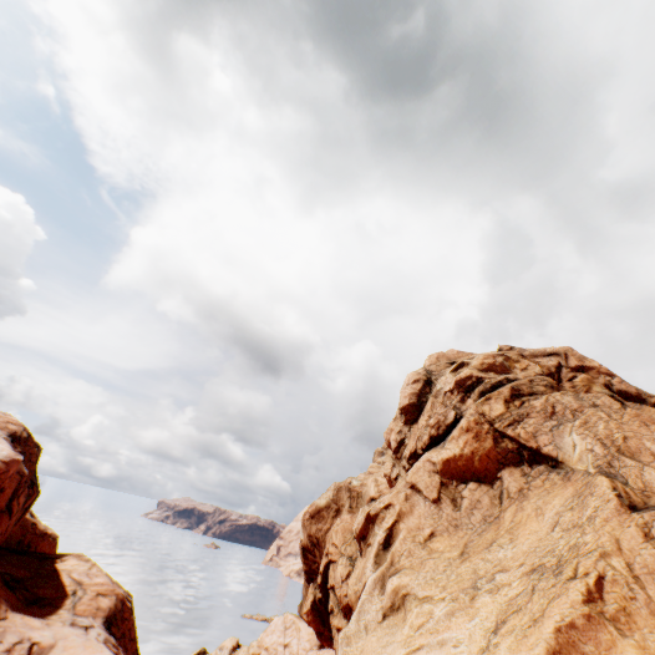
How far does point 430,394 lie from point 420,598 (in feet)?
45.8

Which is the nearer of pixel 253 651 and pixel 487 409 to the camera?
pixel 487 409

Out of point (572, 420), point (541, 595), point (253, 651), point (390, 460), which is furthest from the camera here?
point (253, 651)

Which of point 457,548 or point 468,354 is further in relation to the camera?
point 468,354

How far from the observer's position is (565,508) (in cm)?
1727

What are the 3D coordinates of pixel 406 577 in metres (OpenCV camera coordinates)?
(3.65, 11.43, 17.40)

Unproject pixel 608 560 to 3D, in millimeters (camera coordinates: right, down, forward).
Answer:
(10861, 9082, 14301)

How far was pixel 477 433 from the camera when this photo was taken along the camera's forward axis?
72.9 ft

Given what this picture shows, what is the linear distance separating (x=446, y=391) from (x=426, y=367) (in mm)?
4305

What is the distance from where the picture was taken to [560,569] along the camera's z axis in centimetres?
1465

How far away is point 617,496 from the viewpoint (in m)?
16.7

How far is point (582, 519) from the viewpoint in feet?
53.8

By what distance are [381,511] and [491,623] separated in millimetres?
7988

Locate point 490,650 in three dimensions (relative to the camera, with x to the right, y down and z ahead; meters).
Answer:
(5.63, 11.20, 12.91)

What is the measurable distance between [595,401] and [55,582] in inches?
1374

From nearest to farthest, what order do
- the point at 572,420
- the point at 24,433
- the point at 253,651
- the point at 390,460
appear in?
the point at 572,420 < the point at 390,460 < the point at 24,433 < the point at 253,651

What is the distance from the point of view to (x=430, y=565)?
17651 mm

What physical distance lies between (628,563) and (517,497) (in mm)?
5717

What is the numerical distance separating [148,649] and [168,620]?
15.4 metres

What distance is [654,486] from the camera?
58.2 ft

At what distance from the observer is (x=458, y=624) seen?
14.4m

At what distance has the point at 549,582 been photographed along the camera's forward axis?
47.2 feet

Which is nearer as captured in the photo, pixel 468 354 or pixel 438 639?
pixel 438 639
